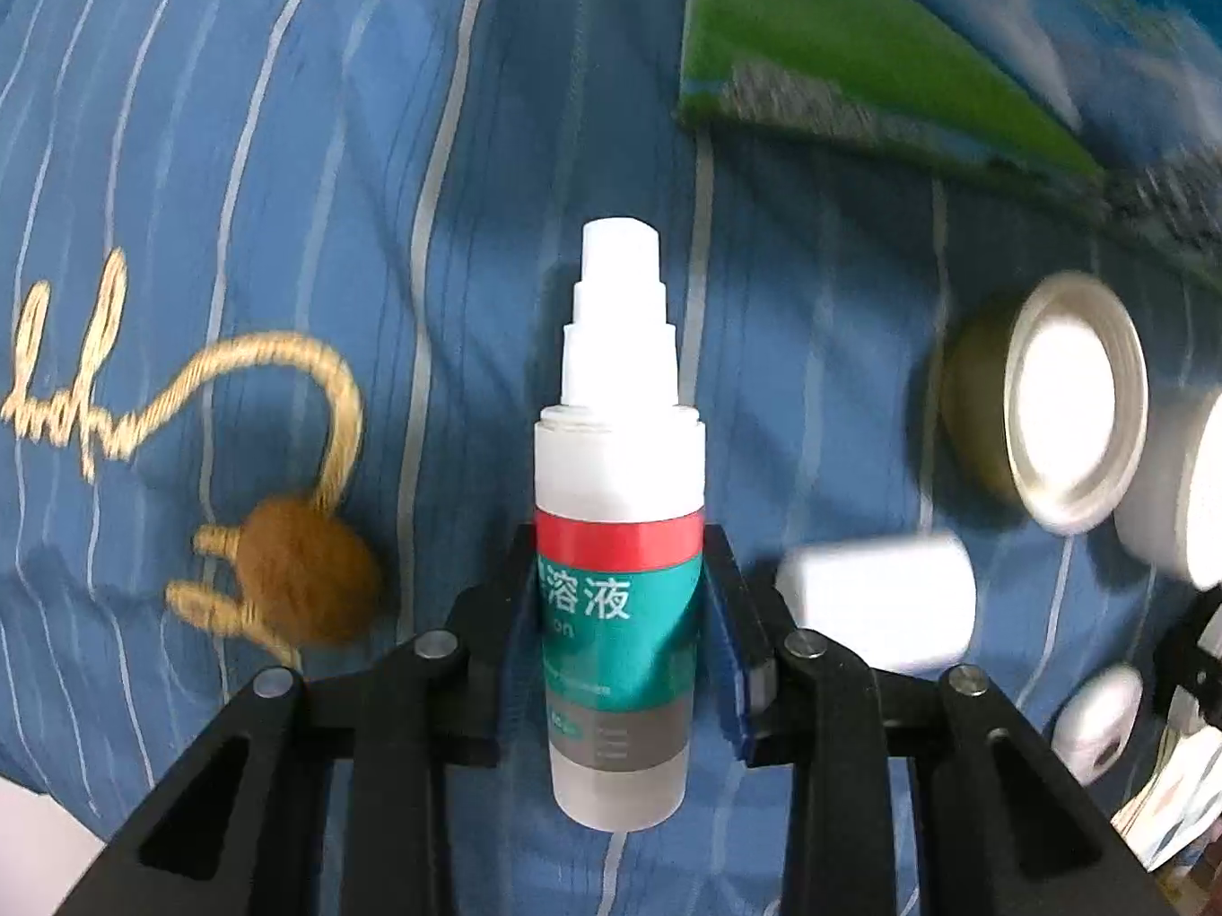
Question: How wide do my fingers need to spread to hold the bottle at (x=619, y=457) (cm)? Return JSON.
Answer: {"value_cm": 3}

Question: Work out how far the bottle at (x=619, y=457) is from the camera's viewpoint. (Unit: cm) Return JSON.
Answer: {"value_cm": 9}

